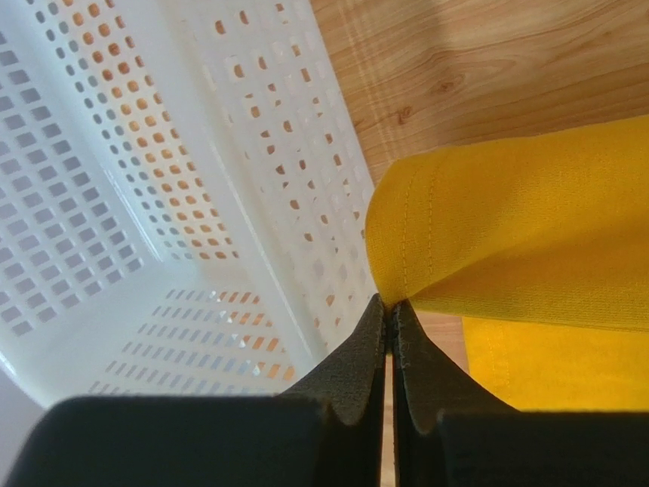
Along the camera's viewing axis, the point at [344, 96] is 20.7 centimeters out.
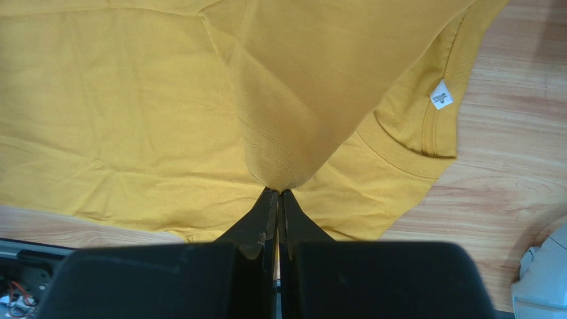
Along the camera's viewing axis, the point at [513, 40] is 21.1 centimeters out.
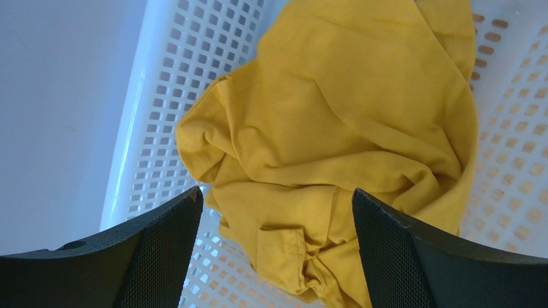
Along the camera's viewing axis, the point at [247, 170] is 24.5 centimeters out.
